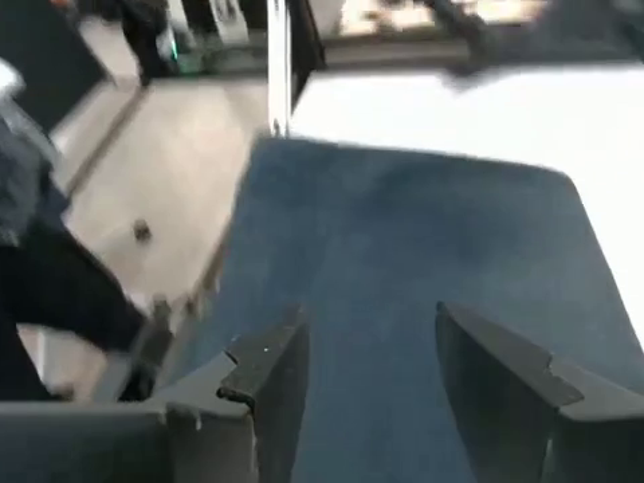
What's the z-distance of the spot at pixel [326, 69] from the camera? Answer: Its depth is about 22.2 inches.
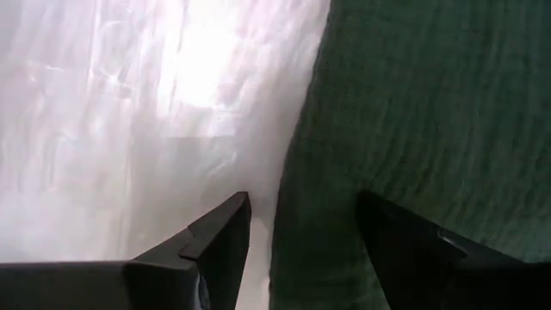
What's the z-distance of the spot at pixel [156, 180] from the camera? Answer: Its depth is about 4.0 inches.
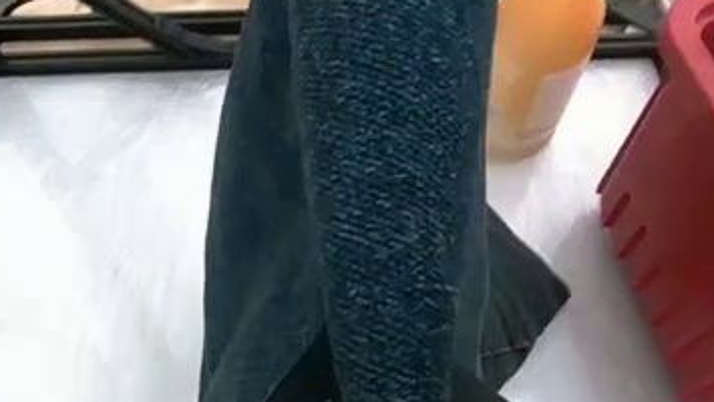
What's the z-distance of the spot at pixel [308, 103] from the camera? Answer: Its depth is about 3.2 inches.
